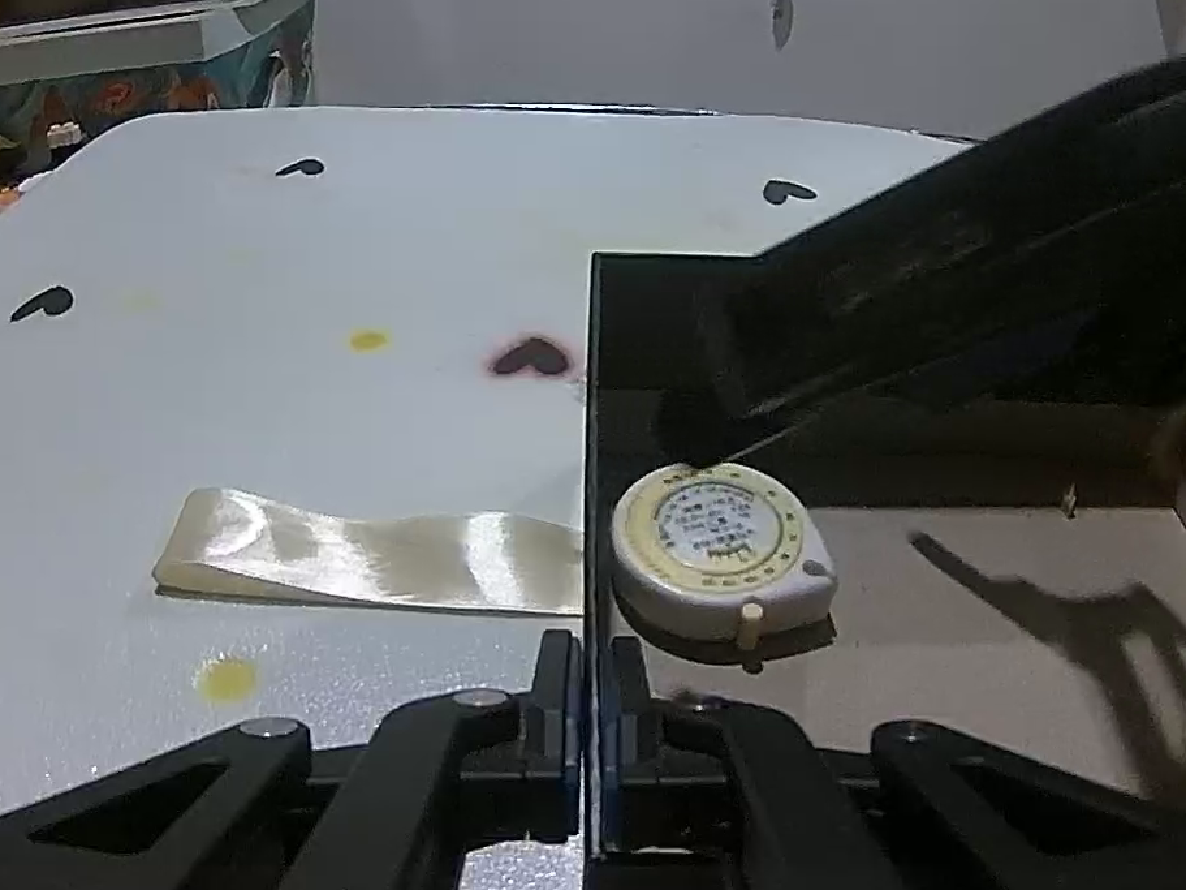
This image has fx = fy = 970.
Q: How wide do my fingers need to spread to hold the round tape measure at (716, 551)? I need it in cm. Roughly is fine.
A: Just about 5 centimetres.
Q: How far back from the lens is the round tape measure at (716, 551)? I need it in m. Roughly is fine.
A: The round tape measure at (716, 551) sits about 0.24 metres away.
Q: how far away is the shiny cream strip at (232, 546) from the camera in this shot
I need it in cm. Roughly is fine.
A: Roughly 25 centimetres.
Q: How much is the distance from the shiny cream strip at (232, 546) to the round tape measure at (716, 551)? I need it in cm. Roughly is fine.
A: I'd say 13 centimetres.
